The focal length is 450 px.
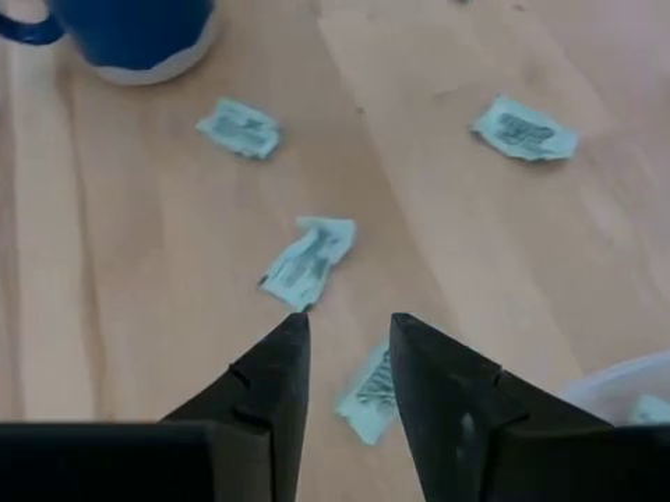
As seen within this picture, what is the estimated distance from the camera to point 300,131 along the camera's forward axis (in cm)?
28.8

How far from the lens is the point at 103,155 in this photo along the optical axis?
0.291m

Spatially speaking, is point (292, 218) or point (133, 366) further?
point (292, 218)

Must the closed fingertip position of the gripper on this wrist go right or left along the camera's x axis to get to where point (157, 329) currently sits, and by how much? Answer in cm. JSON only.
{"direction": "left", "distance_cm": 10.1}

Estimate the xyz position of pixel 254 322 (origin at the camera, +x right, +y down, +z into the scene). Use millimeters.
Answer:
(-43, 39, 241)

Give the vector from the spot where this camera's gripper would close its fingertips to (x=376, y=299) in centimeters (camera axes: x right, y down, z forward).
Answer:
(1.8, 0.6, 13.3)

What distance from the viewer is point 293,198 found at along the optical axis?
269 millimetres

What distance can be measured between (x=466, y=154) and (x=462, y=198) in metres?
0.031

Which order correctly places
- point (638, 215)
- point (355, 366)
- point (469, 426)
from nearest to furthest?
point (469, 426) → point (355, 366) → point (638, 215)

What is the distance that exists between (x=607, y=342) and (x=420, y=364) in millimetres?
186

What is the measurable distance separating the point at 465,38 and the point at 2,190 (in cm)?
32.7

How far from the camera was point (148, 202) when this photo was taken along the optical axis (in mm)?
274

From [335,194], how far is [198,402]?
0.214 meters

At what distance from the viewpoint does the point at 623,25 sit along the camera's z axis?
1.001 feet

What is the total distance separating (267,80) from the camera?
307 millimetres

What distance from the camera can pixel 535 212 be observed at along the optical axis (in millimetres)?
256

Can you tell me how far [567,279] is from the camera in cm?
24.1

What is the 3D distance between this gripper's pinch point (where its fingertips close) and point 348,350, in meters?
0.127

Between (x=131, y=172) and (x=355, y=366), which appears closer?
(x=355, y=366)

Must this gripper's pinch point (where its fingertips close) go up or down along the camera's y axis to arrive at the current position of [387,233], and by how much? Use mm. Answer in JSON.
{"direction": "up", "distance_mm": 29}

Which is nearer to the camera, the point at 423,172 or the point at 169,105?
the point at 423,172

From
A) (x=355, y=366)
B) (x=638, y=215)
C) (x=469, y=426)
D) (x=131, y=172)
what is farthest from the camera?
(x=131, y=172)

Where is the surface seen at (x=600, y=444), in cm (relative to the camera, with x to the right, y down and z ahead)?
(2.4, 1.7, 4.2)

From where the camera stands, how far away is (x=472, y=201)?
10.29 inches

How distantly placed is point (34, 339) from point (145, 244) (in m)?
0.082

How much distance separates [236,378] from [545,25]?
1.090ft

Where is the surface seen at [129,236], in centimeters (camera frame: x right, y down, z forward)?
(-12.5, -0.9, 26.6)
